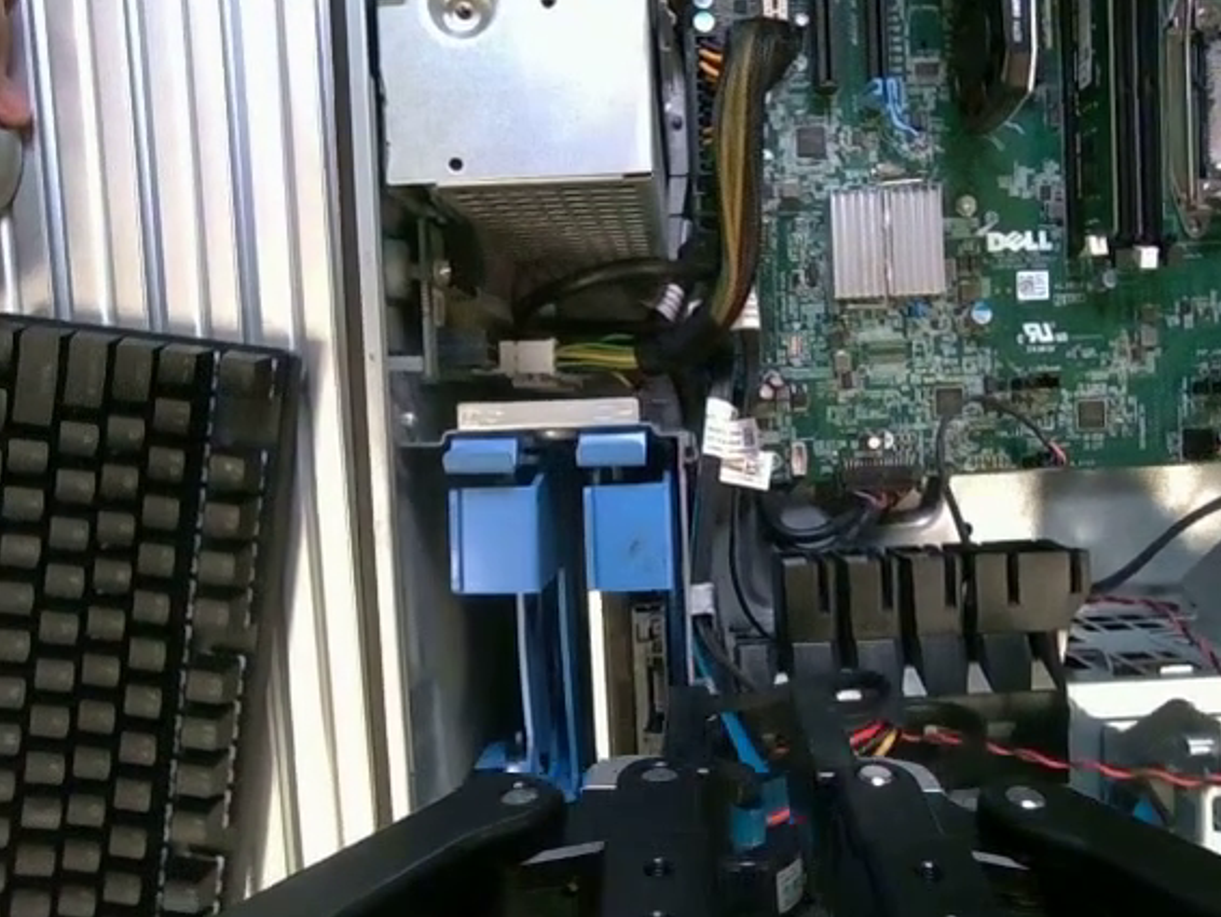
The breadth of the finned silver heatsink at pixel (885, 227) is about 1.7 inches.
